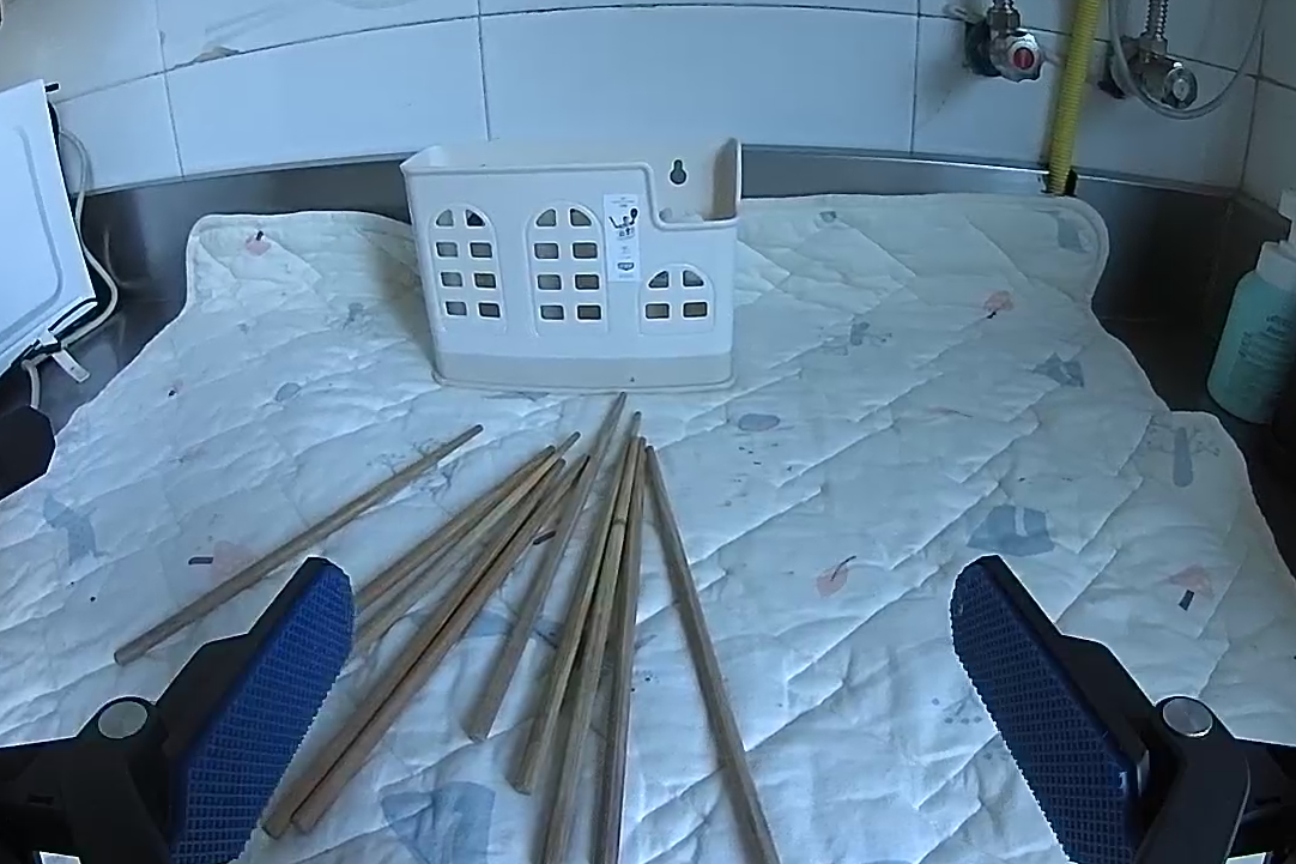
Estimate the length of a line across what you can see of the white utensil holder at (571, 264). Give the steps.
Physical size ≈ 18.7 cm
Edges: (420, 268), (733, 263)
Size in the image = √((733 - 420)² + (268 - 263)²) = 313 px
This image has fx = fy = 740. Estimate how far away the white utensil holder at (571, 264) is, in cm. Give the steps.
Depth = focal length × physical size / size in the image = 740 × 18.7 / 313 = 44.2 cm
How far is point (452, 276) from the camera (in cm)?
43.0
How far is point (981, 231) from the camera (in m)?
0.512
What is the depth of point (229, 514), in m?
0.346
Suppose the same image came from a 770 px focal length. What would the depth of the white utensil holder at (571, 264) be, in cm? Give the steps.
Depth = focal length × physical size / size in the image = 770 × 18.7 / 313 = 46.0 cm
